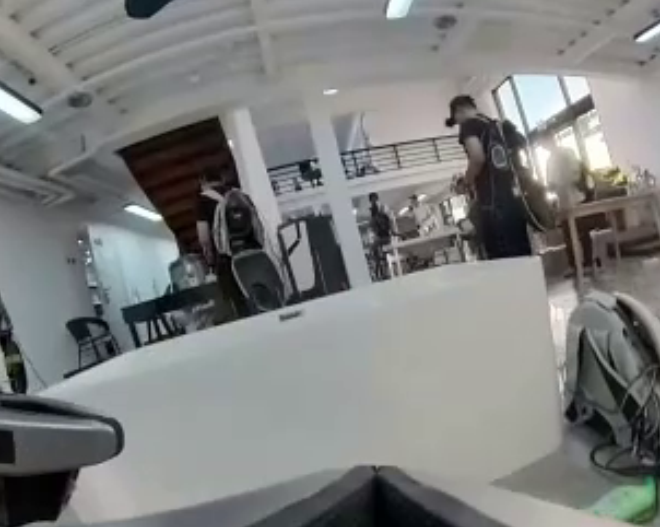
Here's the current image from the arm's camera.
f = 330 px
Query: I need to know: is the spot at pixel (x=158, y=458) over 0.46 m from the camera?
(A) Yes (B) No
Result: A
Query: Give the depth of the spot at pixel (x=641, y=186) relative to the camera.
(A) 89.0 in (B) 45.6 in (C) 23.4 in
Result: A
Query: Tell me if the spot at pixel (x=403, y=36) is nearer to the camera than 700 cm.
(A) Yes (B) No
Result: A
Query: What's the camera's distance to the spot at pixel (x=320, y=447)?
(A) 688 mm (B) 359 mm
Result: A
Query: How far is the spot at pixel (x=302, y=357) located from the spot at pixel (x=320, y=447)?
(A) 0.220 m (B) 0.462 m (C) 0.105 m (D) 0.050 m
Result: A
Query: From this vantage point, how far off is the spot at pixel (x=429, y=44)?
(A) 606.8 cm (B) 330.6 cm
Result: B
